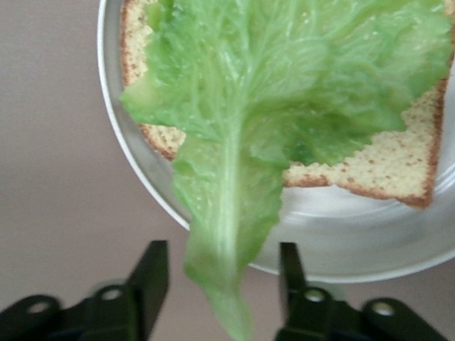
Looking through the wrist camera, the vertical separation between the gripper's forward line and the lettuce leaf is 9.8 centimetres up.
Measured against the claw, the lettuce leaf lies right.
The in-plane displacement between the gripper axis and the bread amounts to 7.2 centimetres right and 4.2 centimetres up.
